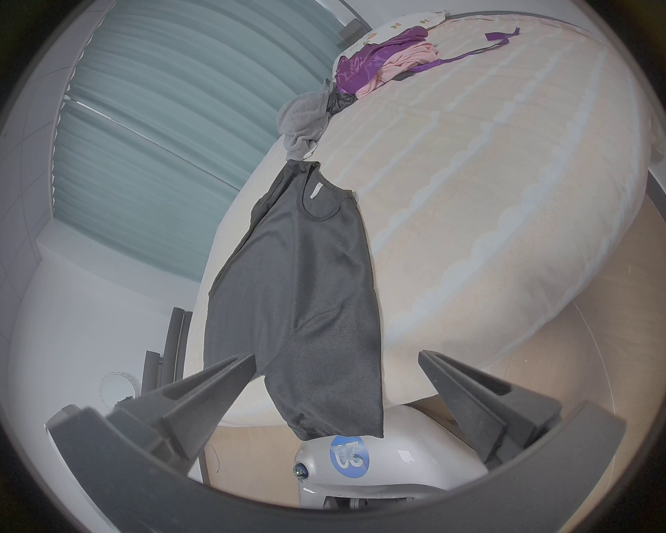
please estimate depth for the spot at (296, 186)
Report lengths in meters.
0.363 m, roughly.
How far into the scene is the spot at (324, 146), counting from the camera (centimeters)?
That's 37.4 cm.
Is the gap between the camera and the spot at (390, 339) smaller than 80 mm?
no
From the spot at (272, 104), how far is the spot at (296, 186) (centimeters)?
About 141.3 cm.
